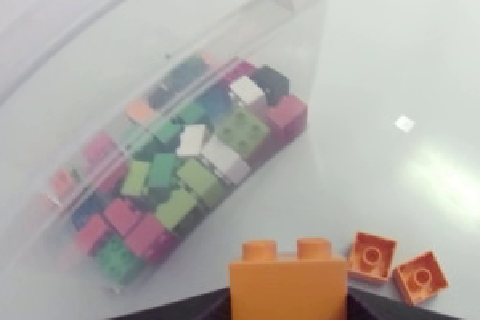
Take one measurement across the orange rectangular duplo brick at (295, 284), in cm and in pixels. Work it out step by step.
Actual size: about 3.2 cm
Opposite edges: (230, 287), (347, 282)
Apparent size = sqrt((347 - 230)^2 + (287 - 282)^2) = 117 px
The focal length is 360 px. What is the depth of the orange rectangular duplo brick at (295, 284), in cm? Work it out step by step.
Distance = focal length * actual size / apparent size = 360 * 3.2 / 117 = 9.8 cm
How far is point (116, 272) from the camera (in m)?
0.237
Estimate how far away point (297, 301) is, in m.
0.093
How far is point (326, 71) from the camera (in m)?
0.362
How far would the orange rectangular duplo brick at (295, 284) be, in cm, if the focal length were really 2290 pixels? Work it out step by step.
Distance = focal length * actual size / apparent size = 2290 * 3.2 / 117 = 62.6 cm
